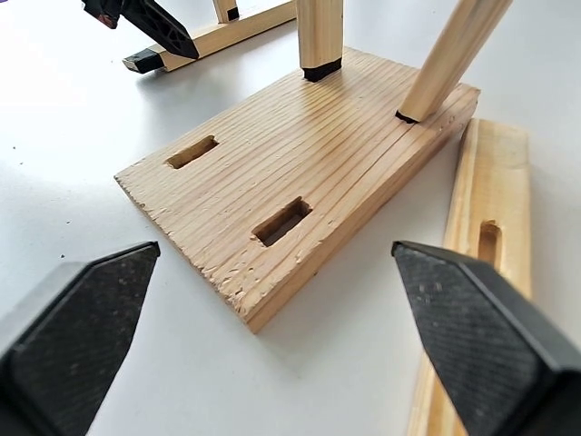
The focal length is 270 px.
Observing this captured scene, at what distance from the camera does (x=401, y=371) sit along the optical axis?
125mm

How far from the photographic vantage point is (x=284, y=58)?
296 millimetres

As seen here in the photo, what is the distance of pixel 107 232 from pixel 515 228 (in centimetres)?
23.6

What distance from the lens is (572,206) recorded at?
0.166 m

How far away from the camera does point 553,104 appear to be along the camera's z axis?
0.221 metres

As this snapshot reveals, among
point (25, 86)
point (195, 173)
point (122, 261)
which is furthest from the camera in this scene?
point (25, 86)

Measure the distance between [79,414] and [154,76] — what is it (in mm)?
327

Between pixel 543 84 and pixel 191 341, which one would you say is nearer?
pixel 191 341

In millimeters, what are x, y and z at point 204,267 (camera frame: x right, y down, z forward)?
(-40, 17, 136)

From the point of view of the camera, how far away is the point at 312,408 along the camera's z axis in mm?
119

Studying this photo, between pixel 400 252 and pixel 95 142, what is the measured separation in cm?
26.4

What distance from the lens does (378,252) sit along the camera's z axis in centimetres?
15.9

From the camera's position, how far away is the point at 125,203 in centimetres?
19.5

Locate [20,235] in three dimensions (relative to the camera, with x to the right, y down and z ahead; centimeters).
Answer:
(-18.0, 0.2, 18.5)

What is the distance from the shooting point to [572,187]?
17.4 cm

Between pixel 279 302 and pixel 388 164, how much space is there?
0.334ft

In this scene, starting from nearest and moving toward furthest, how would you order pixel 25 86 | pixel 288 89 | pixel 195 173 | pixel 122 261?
pixel 122 261
pixel 195 173
pixel 288 89
pixel 25 86

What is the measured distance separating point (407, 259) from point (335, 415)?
0.256 feet

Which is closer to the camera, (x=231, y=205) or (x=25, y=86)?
(x=231, y=205)

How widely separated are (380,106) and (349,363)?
0.552ft

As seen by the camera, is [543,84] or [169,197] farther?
[543,84]

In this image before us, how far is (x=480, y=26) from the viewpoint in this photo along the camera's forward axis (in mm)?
135

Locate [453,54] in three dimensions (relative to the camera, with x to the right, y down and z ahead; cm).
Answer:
(9.0, -9.5, 14.8)
